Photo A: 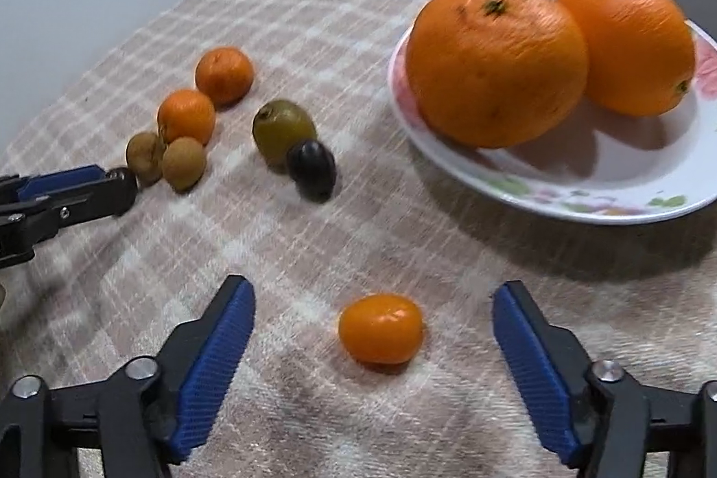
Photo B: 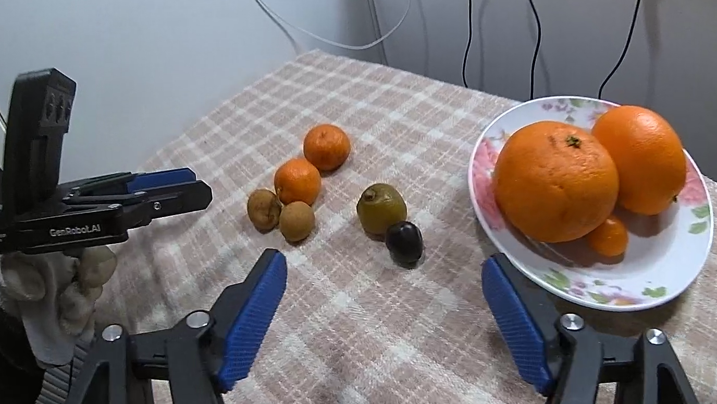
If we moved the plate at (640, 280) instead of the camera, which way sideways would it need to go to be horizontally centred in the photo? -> left
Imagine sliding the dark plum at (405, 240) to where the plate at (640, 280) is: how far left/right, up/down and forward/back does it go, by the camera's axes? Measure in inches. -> right: 5.0, then down: 0.8, then back: 2.3
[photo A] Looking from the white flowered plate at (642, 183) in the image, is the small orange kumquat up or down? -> down
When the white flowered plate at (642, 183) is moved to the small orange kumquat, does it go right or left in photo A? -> left
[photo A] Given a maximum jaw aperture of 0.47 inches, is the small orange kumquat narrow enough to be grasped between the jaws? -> No
